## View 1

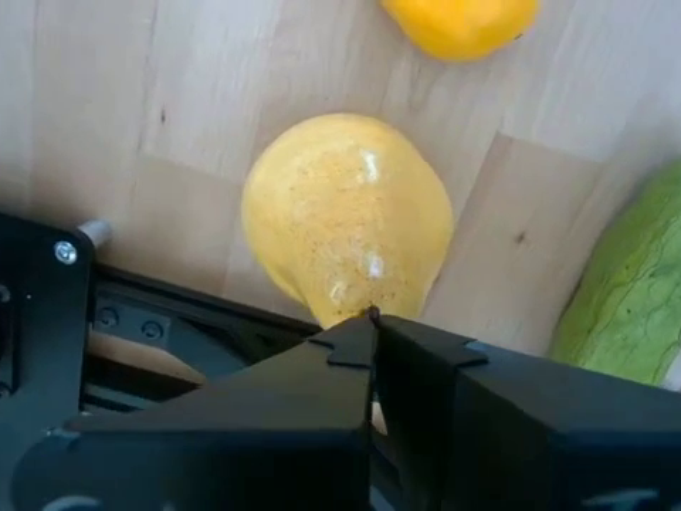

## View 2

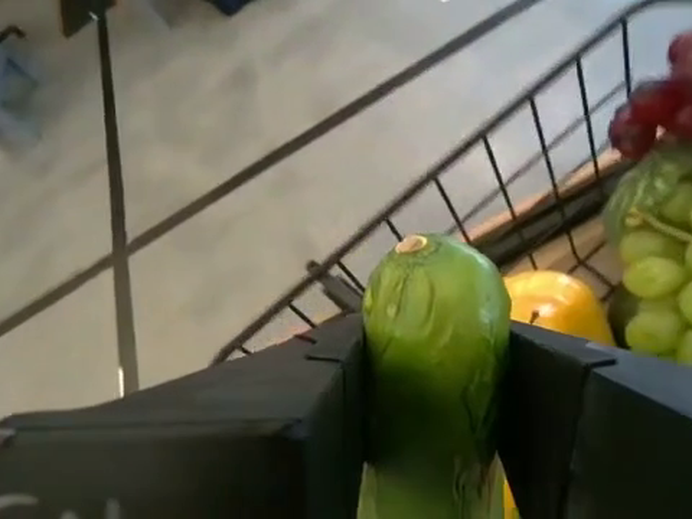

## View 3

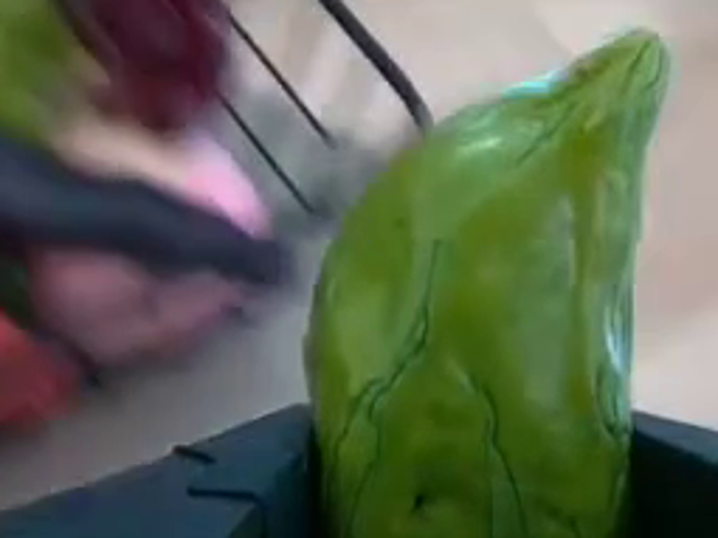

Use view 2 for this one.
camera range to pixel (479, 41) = 65.0 inches.
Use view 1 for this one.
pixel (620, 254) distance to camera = 6.9 inches.
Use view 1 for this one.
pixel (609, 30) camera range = 6.8 inches.
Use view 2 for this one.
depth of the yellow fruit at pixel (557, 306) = 8.1 inches.
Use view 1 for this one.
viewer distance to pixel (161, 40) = 6.9 inches.
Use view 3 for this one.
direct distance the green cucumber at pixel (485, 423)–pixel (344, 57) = 14.6 inches.
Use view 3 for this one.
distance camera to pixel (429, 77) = 17.4 inches.
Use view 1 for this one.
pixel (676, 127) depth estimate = 7.3 inches.
